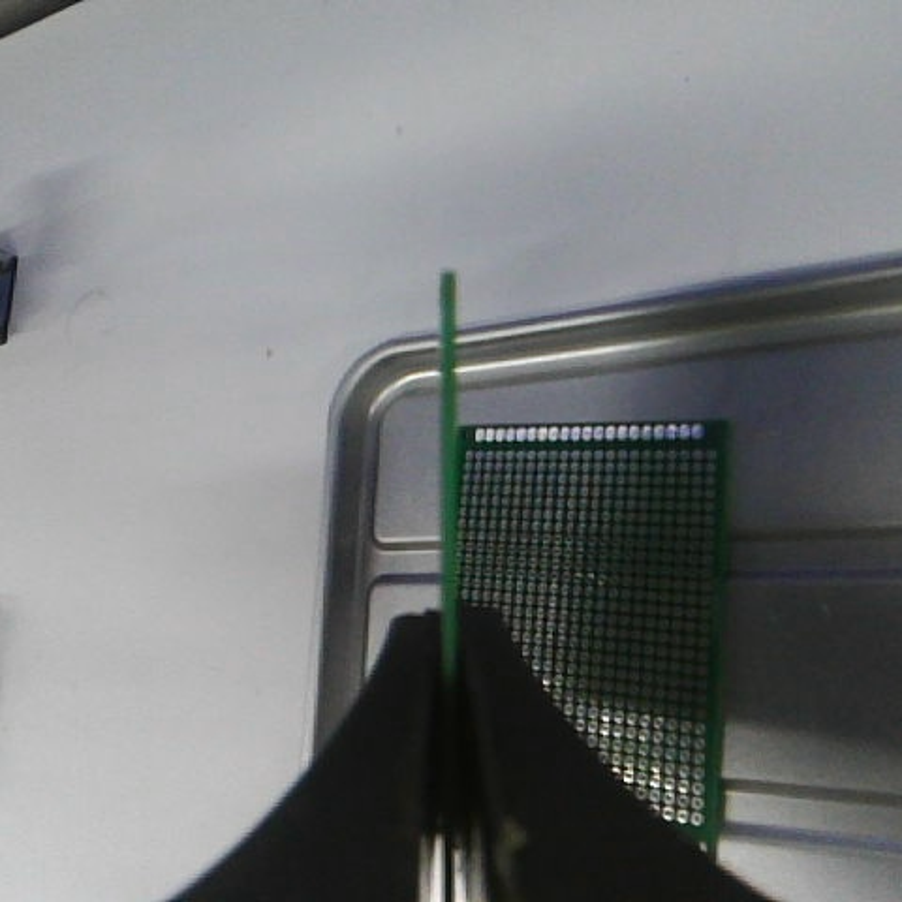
Pointing the fingers straight at the silver-grey metal tray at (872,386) calls for a shift of 0.078 m to the right and 0.018 m up.
The forward offset of the silver-grey metal tray from the gripper's fingertips along the tool axis is 0.067 m.
